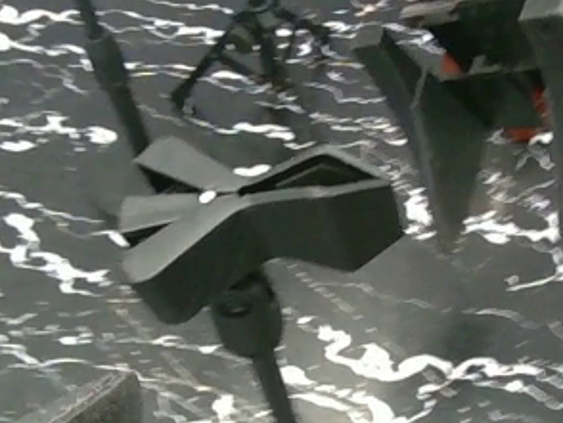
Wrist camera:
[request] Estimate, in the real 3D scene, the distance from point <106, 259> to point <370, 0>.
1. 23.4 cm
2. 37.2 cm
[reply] 2.
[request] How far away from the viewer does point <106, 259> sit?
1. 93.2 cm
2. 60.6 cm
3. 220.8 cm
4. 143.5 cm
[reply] 2.
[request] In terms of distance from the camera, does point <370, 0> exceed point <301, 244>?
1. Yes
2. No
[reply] 1.
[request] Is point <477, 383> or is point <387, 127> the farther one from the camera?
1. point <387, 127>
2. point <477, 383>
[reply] 1.
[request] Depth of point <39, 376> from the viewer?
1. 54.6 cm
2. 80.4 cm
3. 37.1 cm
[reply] 1.
